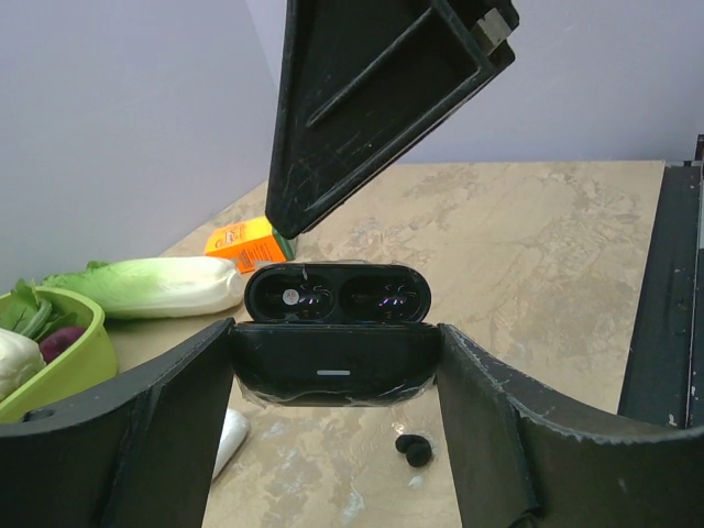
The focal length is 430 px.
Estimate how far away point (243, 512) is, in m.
0.310
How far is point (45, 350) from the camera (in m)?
0.450
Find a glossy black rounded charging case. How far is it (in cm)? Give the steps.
Pixel: (338, 334)
Edges: (232, 334), (439, 334)
Apparent size = 439 - 232 = 207 px
True size ≈ 6.3 cm
Distance from the camera = focal length * true size / apparent size = 430 * 6.3 / 207 = 13.1 cm
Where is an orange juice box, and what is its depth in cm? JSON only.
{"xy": [250, 242], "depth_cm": 57.7}
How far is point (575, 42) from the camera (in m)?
0.569
